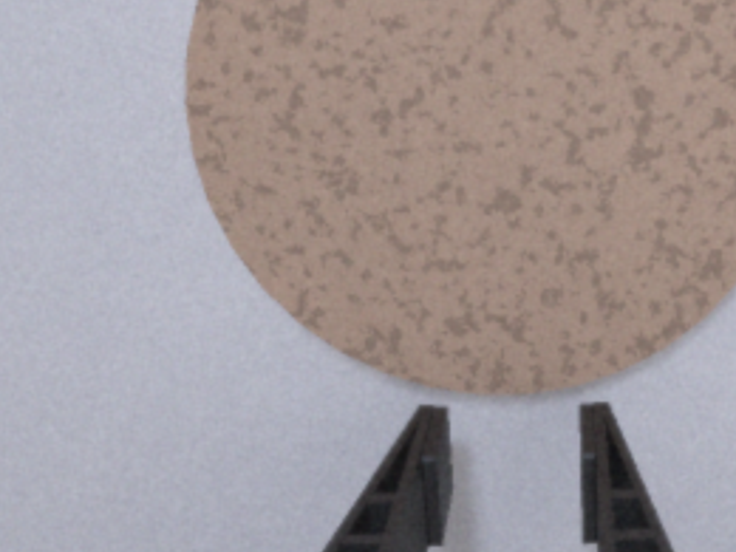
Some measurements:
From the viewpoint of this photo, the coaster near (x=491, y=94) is 13.5 cm away.
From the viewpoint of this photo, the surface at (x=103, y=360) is 17.6 cm away.
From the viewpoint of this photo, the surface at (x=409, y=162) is 14.3 cm away.
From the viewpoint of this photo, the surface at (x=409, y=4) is 13.2 cm away.
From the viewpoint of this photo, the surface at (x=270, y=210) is 15.2 cm away.
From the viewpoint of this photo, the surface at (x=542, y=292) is 14.7 cm away.
